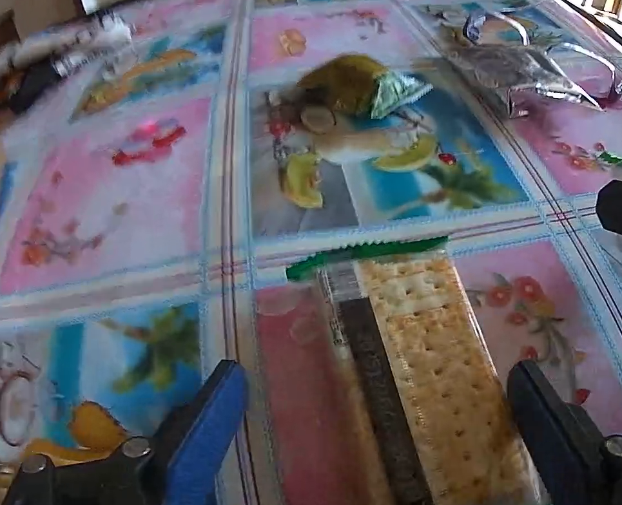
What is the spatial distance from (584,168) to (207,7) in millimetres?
395

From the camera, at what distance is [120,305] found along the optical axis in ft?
0.50

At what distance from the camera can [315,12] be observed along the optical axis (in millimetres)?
318

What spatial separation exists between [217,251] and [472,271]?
0.10m

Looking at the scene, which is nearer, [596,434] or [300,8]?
[596,434]

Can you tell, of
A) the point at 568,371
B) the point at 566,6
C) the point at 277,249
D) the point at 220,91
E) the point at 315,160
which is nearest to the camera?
the point at 568,371

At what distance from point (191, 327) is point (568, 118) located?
242mm

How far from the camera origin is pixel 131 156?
0.689 feet

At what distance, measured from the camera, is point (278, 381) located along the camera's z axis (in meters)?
0.13

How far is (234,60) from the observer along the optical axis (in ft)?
0.88

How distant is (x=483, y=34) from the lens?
0.825ft

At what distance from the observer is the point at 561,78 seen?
0.612 ft

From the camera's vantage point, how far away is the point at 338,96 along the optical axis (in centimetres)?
20.7

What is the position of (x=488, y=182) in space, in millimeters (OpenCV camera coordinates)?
(84, -34, 174)

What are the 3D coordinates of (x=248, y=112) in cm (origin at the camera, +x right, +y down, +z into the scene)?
(-3.8, -8.1, 22.0)

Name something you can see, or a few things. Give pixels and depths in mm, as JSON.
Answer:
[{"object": "silver foil packet", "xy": [516, 73], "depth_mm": 194}, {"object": "long cracker packet", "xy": [426, 404], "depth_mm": 101}, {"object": "green-yellow snack packet", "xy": [361, 85], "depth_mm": 197}]

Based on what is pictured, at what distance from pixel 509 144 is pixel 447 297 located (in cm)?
11.9

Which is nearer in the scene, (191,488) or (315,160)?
(191,488)
